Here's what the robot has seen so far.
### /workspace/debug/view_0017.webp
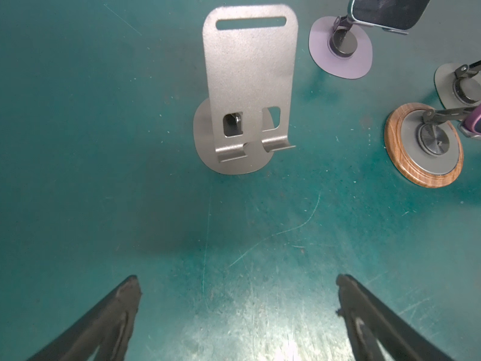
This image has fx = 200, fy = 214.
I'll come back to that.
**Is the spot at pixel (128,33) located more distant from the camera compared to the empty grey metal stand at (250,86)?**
Yes.

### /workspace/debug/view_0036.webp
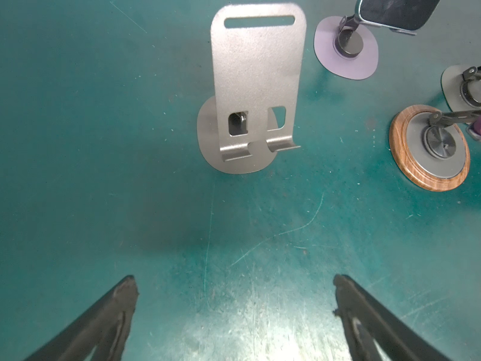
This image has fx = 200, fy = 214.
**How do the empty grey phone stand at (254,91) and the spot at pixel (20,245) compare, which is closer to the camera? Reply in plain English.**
The empty grey phone stand at (254,91).

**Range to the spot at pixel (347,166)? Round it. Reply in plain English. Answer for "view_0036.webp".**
Roughly 21 cm from the viewpoint.

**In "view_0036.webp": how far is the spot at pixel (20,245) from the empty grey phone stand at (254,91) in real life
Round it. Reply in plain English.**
Roughly 21 cm.

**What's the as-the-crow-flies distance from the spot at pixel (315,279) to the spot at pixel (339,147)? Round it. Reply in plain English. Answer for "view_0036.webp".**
Best guess: 13 cm.

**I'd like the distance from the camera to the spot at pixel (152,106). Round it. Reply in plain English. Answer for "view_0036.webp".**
It's about 20 cm away.

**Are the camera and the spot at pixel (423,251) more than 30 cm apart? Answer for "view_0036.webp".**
No.

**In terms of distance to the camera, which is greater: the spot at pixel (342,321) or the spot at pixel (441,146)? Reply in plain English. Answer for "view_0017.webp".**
the spot at pixel (441,146)

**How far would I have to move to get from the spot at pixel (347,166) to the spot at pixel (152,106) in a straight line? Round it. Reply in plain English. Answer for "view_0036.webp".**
roughly 21 cm

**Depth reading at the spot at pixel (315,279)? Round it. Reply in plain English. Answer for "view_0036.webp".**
About 19 cm from the camera.

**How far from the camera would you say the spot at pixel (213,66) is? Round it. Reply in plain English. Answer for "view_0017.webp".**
Around 12 cm.

